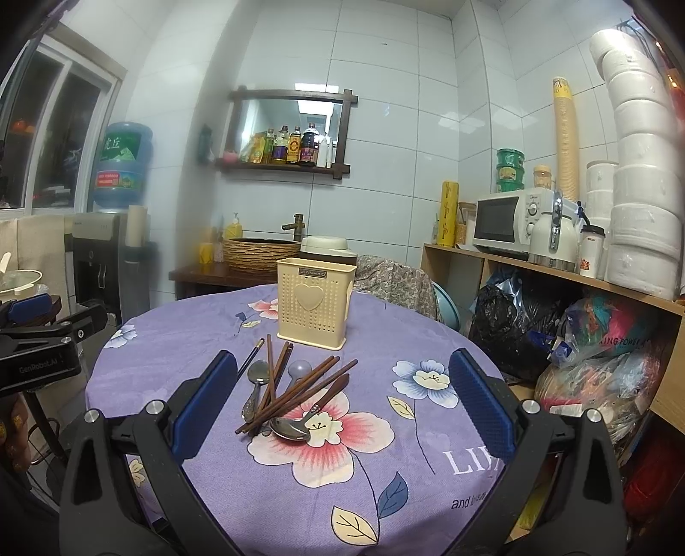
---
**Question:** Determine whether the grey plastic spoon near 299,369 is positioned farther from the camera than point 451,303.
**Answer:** No.

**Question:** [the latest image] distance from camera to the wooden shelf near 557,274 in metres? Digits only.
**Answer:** 0.54

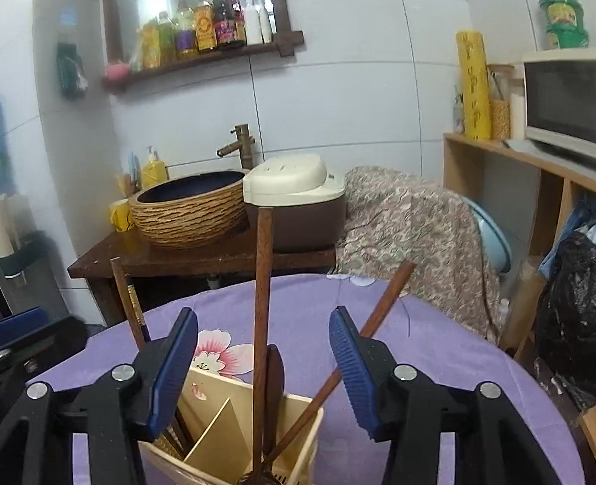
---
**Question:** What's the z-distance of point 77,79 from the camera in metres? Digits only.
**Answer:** 0.69

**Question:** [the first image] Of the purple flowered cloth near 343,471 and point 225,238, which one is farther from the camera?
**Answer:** point 225,238

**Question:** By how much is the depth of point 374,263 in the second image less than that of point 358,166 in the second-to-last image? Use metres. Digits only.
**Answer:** 0.73

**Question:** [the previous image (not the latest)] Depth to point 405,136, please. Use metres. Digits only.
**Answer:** 1.41

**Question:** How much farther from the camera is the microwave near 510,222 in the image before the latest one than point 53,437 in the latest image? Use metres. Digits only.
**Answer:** 0.83

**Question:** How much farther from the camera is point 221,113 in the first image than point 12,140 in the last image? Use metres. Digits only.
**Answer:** 0.58

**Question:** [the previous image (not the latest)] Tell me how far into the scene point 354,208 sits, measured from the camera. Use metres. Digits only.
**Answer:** 1.47

